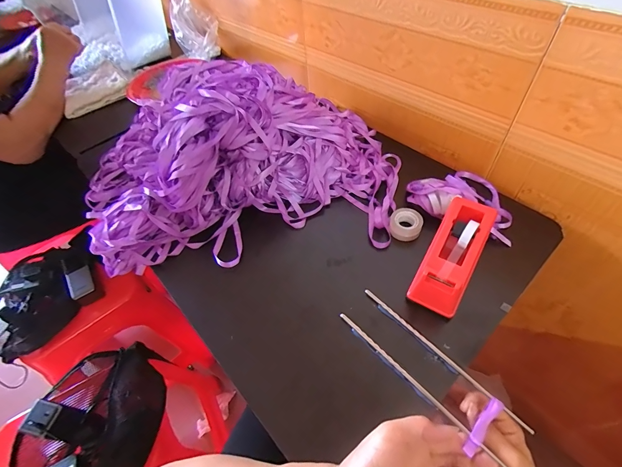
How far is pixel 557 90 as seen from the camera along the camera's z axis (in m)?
0.415

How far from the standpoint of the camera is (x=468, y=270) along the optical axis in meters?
0.394

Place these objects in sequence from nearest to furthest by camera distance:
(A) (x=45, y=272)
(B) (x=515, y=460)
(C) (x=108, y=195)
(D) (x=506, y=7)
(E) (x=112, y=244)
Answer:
(B) (x=515, y=460) → (D) (x=506, y=7) → (E) (x=112, y=244) → (C) (x=108, y=195) → (A) (x=45, y=272)

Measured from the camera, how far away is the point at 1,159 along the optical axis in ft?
2.572

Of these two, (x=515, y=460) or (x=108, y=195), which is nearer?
(x=515, y=460)

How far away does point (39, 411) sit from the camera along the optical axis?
0.536 metres

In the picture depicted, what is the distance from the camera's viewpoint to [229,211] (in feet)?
1.777

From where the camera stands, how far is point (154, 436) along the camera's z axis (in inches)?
24.20

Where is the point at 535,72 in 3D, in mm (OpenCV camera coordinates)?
(297, -213, 421)

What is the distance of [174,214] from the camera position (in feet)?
1.729

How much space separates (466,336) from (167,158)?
0.485 m

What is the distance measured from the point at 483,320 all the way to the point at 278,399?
275 mm

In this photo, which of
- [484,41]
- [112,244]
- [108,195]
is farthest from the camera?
[108,195]

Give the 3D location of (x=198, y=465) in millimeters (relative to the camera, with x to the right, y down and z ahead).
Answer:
(-122, 250, 343)

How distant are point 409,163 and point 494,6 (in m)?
0.241

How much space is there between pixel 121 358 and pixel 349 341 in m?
0.579

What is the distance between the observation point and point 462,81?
50.2 centimetres

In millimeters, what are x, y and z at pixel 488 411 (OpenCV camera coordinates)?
(188, 188, 336)

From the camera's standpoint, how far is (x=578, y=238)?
505 mm

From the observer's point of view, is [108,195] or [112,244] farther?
[108,195]

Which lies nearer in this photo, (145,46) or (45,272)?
(45,272)

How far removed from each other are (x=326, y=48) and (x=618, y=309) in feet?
2.365

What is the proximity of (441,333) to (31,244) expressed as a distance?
1.241 m
